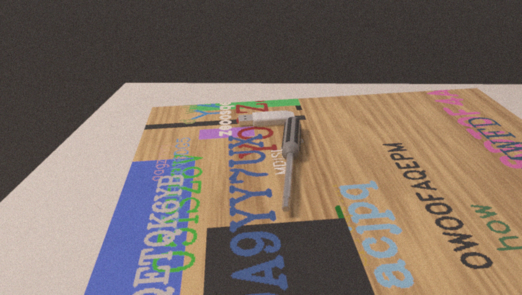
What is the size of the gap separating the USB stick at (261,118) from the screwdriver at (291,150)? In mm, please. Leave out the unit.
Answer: 7
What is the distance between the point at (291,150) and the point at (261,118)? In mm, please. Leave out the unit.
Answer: 64
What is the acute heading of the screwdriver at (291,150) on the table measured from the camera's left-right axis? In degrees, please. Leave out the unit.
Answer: 84
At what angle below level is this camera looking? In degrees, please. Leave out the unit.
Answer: 29
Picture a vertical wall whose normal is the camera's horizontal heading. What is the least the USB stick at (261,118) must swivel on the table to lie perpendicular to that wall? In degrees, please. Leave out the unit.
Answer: 87
